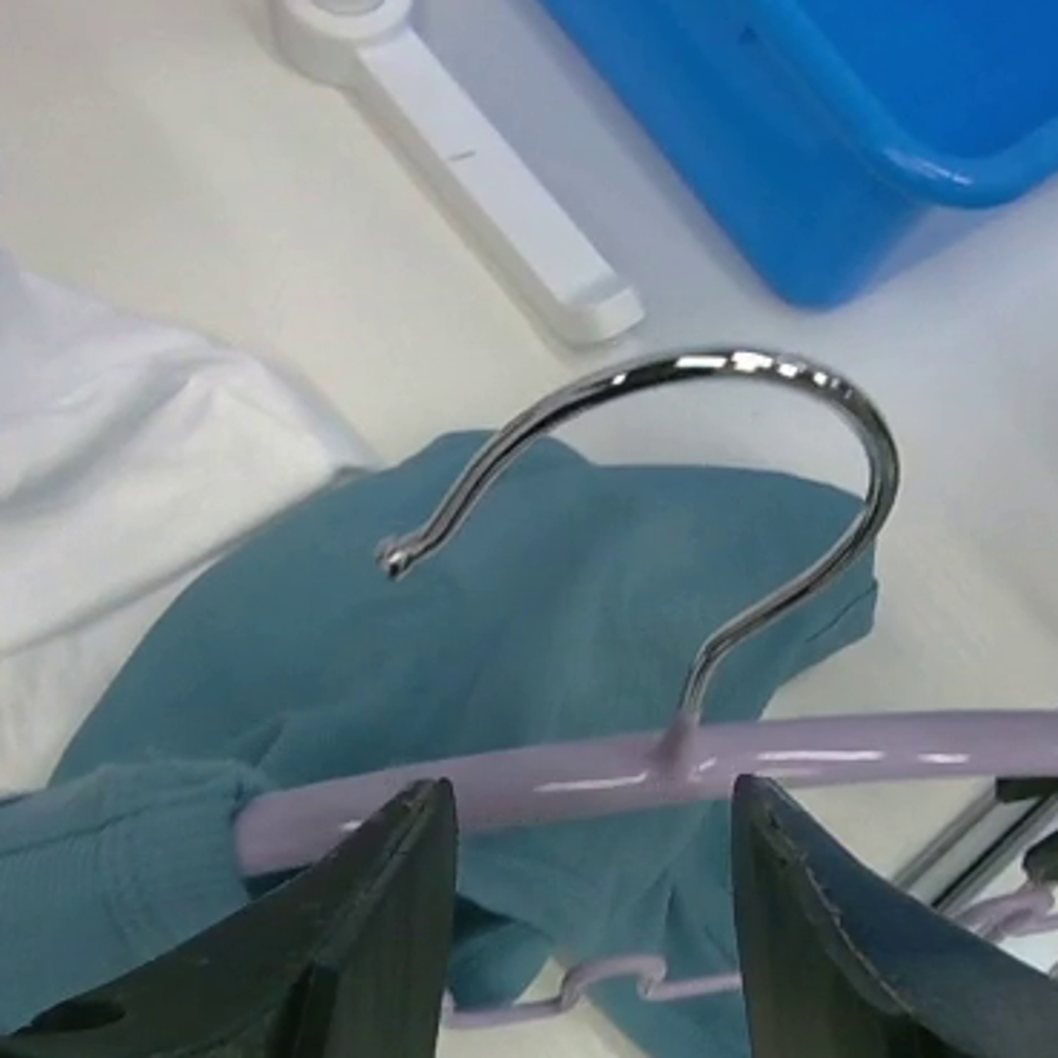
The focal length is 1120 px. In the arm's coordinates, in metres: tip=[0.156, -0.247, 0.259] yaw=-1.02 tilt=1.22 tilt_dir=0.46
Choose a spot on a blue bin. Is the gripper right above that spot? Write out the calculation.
Blue bin: pixel (827, 104)
Where the gripper would land: (556, 839)
Error right in the picture: about 0.105 m
Error up in the picture: about 0.263 m
Picture right, in the arm's axes = (cos(yaw), sin(yaw)) = (cos(-1.02), sin(-1.02)) = (0.523, -0.852)
Picture up, in the arm's axes = (-sin(yaw), cos(yaw)) = (0.852, 0.523)
Move = error right * picture right + error up * picture up = 0.105 * (0.523, -0.852) + 0.263 * (0.852, 0.523) = (0.279, 0.048) m
Target = tip + move = (0.156, -0.247) + (0.279, 0.048) = (0.435, -0.199) m
Distance to move = sqrt(0.279^2 + 0.048^2) = 0.283 m
Lined up (within 0.02 m)? 0.283 >= 0.02, so no
